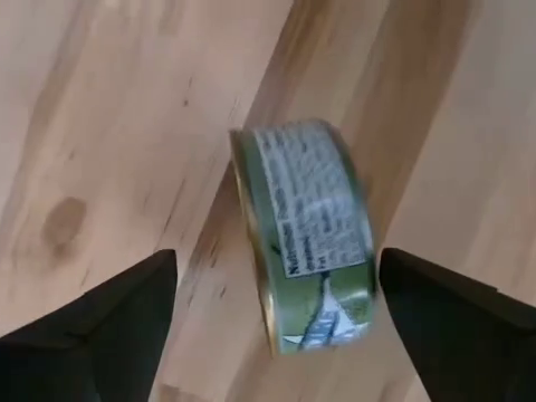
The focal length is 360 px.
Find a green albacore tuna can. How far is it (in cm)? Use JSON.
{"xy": [298, 184], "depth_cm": 10.0}
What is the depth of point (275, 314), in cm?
9.9
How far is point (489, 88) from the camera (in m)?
0.181
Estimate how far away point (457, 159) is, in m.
0.182
